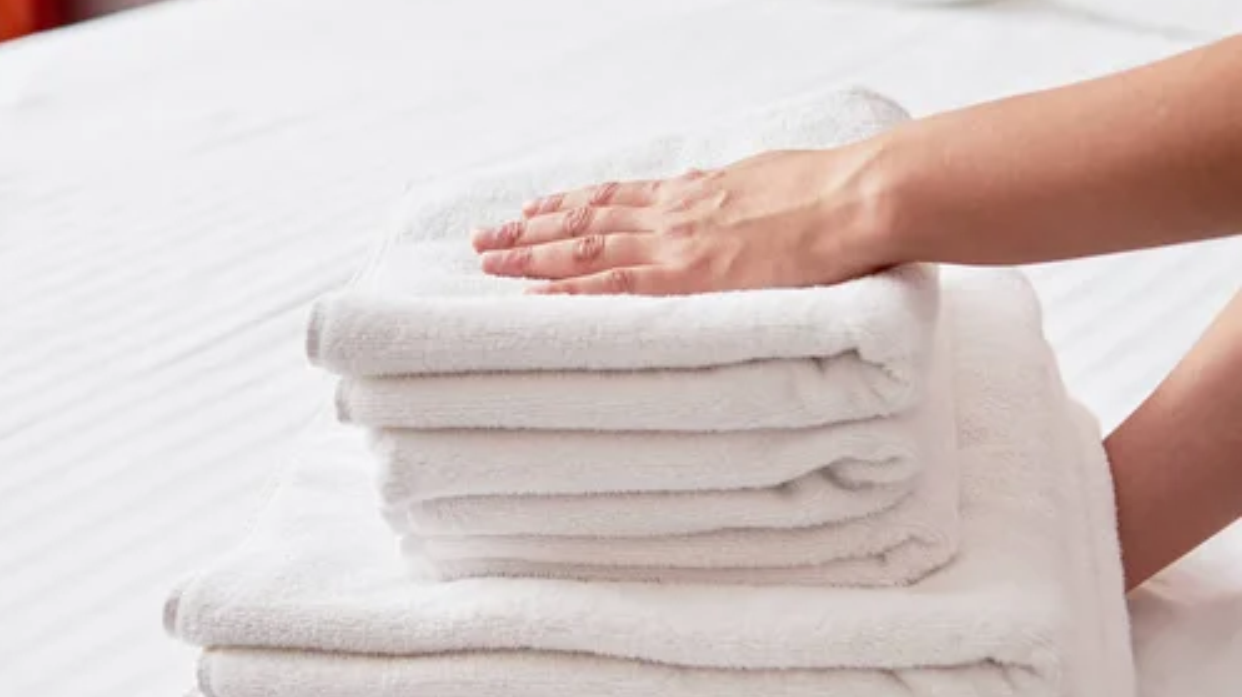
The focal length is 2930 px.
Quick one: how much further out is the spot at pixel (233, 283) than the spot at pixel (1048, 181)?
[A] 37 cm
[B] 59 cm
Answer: B
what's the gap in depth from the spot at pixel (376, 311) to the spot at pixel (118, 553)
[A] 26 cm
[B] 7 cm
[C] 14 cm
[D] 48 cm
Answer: A
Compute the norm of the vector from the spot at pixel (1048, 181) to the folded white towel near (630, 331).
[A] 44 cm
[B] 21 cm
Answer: B
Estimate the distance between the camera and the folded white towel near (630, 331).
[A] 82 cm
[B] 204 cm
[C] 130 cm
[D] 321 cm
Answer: C
